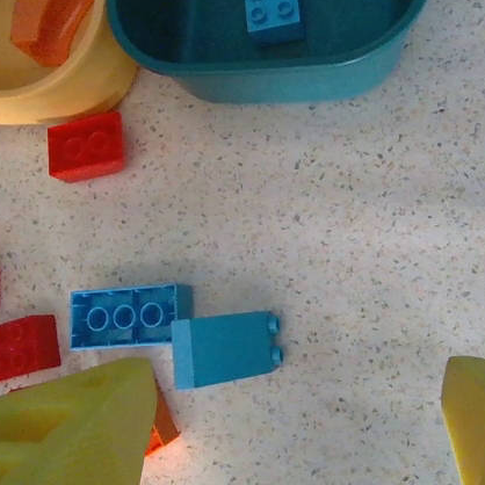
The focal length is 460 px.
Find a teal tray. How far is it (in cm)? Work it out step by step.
Location: (266, 77)
Endpoints: (109, 16), (417, 16)
Span in the image = 417 − 109 = 308 px
True span ≈ 15.2 cm
Depth = focal length × true span / span in the image = 460 × 15.2 / 308 = 22.7 cm
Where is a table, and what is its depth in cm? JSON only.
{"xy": [475, 218], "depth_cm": 24.3}
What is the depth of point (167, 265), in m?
0.270
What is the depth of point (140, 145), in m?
0.289
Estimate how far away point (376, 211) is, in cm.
25.3
